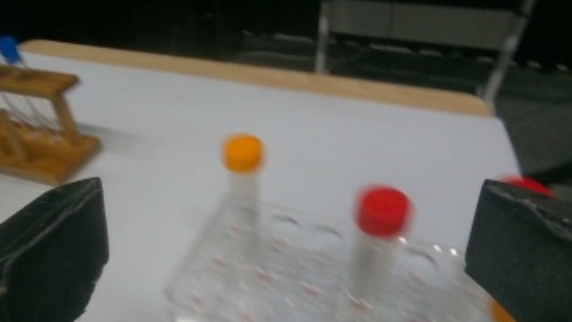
By my estimate, the orange cap at (242, 147) is 7.3 in from the camera.
From the image, the width of the orange cap at (242, 147) is estimated at 0.7 in.
